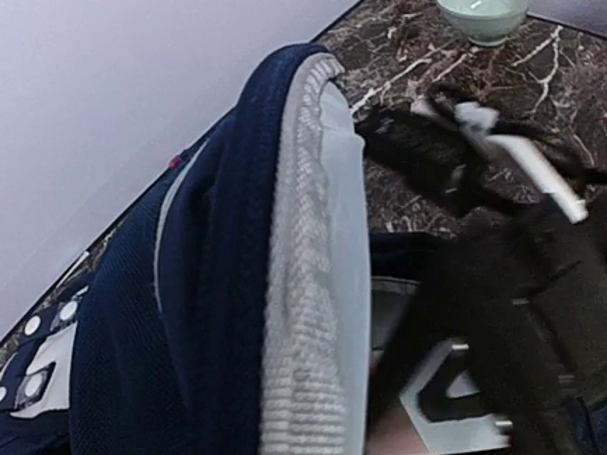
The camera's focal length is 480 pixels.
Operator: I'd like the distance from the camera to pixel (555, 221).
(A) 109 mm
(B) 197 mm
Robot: A
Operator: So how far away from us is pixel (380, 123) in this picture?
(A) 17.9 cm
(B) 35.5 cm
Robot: A
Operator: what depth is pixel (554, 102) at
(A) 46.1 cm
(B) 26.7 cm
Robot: A
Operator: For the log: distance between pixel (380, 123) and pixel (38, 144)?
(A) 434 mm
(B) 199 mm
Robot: A
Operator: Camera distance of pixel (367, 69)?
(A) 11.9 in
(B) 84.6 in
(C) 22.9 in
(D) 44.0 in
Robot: C
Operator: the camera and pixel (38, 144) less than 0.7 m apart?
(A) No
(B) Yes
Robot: B
